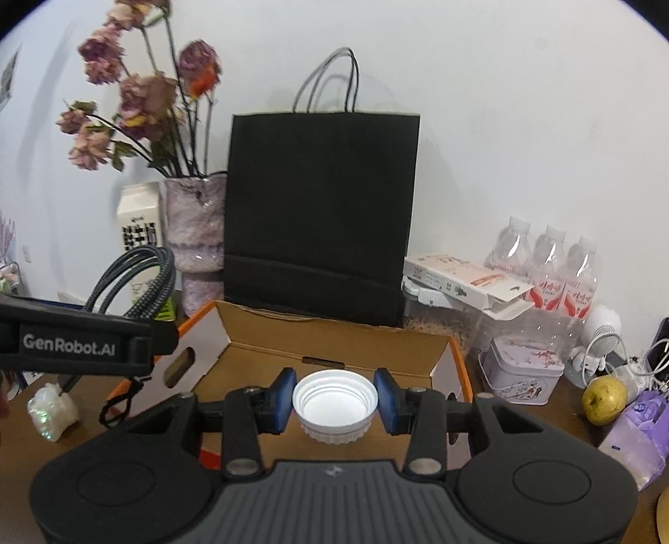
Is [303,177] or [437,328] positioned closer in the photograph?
[303,177]

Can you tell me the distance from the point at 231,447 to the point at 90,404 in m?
0.374

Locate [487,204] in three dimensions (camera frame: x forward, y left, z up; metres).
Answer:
(0.401, -0.221, 0.142)

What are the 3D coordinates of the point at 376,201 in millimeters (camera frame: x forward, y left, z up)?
(335, -45, 112)

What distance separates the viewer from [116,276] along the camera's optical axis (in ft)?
0.610

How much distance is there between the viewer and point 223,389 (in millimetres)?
353

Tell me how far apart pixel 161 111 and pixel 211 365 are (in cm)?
34.2

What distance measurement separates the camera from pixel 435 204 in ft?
1.397

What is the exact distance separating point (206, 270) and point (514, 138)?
0.497 m

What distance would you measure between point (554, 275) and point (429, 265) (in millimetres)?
202

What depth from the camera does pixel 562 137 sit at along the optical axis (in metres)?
0.319

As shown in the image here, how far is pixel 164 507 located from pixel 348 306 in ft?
1.190

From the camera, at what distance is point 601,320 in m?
0.352

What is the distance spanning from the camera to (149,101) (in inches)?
10.58

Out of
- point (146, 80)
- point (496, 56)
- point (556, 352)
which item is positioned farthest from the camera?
point (556, 352)

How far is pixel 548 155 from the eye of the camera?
340 millimetres

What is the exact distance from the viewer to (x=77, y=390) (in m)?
0.299

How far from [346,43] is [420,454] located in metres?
0.518

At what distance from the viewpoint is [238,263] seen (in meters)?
0.424

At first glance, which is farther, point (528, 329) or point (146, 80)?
point (528, 329)

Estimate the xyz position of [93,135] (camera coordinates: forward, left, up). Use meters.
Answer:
(0.294, 0.349, 0.238)

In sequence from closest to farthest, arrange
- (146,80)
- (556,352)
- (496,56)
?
1. (146,80)
2. (496,56)
3. (556,352)

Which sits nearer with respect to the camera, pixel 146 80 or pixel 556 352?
pixel 146 80
